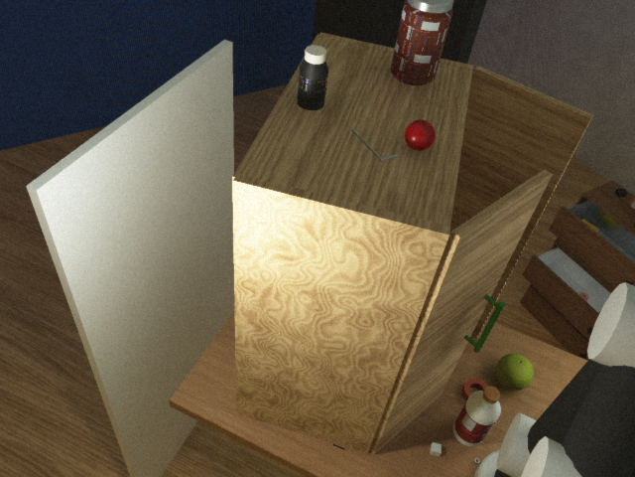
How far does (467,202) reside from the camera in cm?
115.1

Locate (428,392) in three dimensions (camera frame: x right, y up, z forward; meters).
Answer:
(0.219, -0.304, 1.124)

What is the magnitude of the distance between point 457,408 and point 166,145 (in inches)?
32.51

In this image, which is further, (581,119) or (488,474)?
(488,474)

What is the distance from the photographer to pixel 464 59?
7.561 ft

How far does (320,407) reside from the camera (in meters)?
1.060

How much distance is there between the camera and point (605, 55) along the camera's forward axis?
295.4cm

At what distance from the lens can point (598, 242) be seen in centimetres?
190.6

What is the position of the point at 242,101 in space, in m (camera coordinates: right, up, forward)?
(-0.446, 0.812, 3.373)

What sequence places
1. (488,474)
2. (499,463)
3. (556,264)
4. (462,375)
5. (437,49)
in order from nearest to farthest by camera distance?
(437,49)
(499,463)
(488,474)
(462,375)
(556,264)

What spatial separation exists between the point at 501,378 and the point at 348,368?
0.471 meters

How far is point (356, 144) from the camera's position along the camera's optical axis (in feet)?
2.621

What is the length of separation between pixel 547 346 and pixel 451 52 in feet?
3.934

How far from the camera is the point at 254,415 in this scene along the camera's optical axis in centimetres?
115.3

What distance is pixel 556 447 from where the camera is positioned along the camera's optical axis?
71.1 centimetres

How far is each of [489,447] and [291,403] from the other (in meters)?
0.432

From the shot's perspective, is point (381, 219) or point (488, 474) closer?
point (381, 219)
